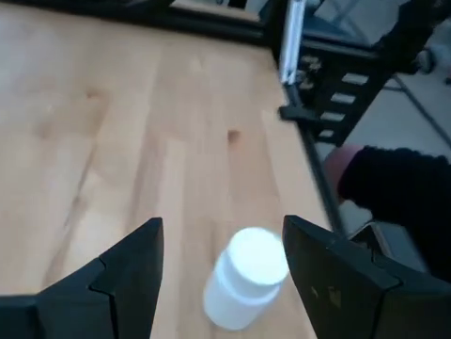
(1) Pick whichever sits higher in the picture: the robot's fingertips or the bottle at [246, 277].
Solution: the robot's fingertips
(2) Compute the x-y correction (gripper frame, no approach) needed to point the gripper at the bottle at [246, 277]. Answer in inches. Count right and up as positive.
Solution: 0.7, -2.1
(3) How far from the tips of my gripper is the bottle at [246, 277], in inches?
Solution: 2.6
